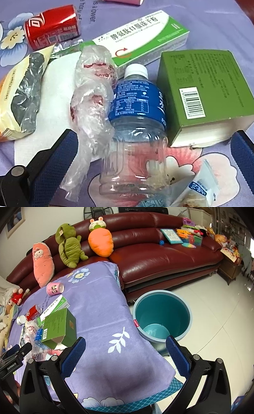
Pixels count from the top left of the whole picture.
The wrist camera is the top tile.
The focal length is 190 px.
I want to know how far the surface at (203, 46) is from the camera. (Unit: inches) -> 11.8 in
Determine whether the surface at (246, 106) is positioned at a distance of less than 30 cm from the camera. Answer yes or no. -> yes
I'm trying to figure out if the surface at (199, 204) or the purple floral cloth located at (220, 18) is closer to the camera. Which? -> the surface at (199, 204)
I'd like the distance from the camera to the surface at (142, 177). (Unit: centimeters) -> 15.3 cm
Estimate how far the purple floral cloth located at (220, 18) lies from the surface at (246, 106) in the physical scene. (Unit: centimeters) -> 26.5 cm
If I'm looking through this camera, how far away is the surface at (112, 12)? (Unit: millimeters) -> 357 mm
